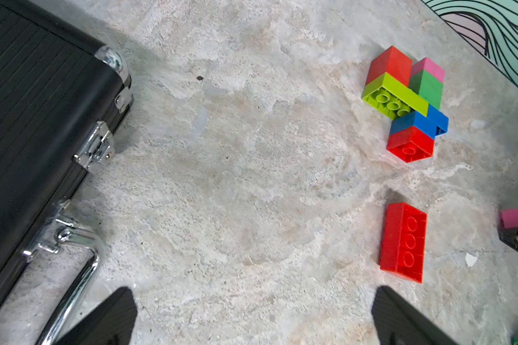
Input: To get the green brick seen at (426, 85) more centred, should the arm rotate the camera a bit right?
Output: Yes.
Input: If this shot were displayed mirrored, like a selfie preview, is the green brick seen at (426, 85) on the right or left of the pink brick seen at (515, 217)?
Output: Right.
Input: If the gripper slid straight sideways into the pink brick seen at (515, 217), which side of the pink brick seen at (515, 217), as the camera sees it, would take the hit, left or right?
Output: Left.
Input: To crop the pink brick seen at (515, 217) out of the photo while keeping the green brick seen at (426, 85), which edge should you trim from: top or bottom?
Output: Bottom.
